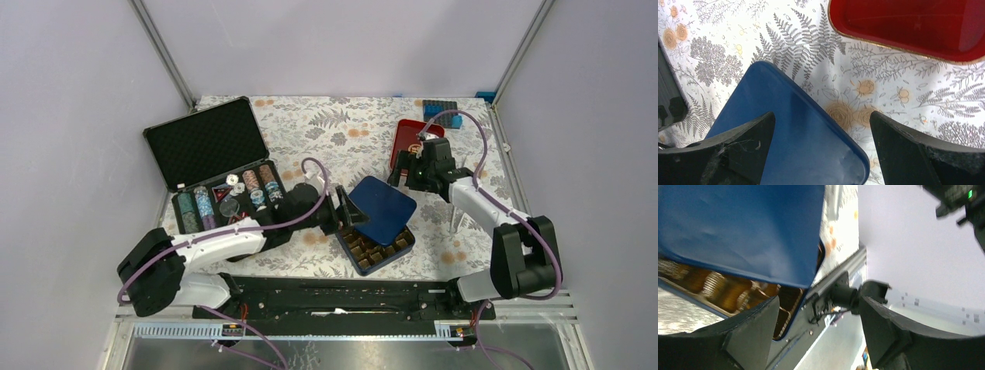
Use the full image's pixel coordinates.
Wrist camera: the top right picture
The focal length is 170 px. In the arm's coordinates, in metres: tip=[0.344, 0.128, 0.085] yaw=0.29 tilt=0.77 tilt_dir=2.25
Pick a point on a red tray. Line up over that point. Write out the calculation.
Red tray: at (905, 26)
Spot straight below the gripper: (844, 98)
Offset right in the picture ≈ 0.069 m
Offset up in the picture ≈ 0.084 m
Picture right, in the arm's axes = (cos(yaw), sin(yaw)) = (cos(0.29), sin(0.29)) = (0.958, 0.286)
Picture up, in the arm's axes = (-sin(yaw), cos(yaw)) = (-0.286, 0.958)
Move = offset right * picture right + offset up * picture up = 0.069 * (0.958, 0.286) + 0.084 * (-0.286, 0.958) = (0.042, 0.100) m
Goal = tip + move = (0.344, 0.128) + (0.042, 0.100) = (0.386, 0.228) m
Distance to move = sqrt(0.042^2 + 0.100^2) = 0.108 m
Lined up to begin with (within 0.02 m)? 0.108 >= 0.02, so no
